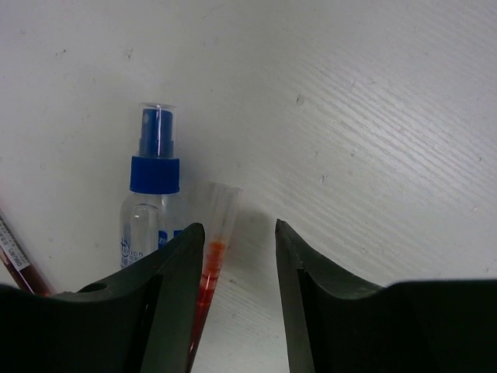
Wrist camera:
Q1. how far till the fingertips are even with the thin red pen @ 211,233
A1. 0.2 in.

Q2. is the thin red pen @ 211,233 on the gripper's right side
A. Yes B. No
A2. B. No

